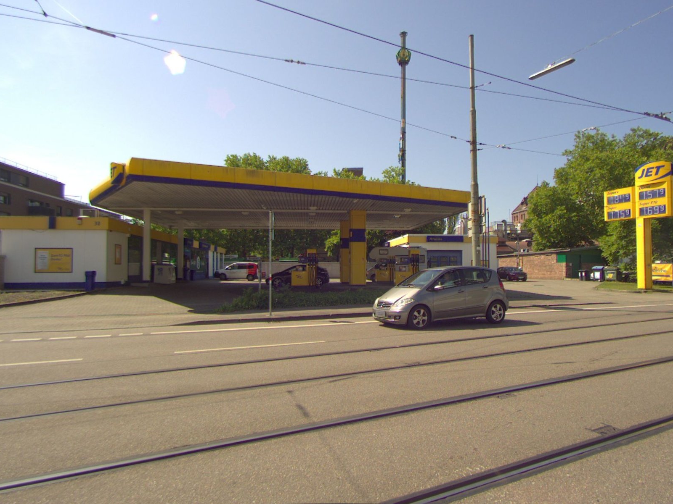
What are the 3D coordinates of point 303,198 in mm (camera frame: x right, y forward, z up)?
(-1796, 22369, 2745)

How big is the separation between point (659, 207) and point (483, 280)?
2206 centimetres

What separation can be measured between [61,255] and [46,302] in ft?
20.1

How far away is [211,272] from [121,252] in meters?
23.3

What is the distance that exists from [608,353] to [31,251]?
24.6 m

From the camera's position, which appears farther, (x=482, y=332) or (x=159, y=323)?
(x=159, y=323)

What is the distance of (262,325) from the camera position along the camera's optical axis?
11.1 meters

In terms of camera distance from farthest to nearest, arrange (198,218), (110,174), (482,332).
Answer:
1. (198,218)
2. (110,174)
3. (482,332)

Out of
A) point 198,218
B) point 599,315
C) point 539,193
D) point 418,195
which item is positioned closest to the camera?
point 599,315

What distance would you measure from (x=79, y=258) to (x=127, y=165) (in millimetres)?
7709

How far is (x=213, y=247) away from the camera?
46.4 m

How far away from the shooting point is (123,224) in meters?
23.3

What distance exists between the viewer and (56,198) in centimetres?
7820

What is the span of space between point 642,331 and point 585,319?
78.3 inches

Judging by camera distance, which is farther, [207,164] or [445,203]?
[445,203]

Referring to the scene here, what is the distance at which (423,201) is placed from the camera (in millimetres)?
22006

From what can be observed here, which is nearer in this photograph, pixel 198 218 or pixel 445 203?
pixel 445 203

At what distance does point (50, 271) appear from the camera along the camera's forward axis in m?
21.1

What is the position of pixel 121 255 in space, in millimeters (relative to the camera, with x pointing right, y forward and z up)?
(-12120, 23471, -193)

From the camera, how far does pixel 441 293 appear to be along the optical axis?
10882mm

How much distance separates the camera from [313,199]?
2258cm

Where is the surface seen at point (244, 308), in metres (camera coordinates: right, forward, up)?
(-3.40, 15.24, -2.00)

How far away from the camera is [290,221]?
35208 millimetres
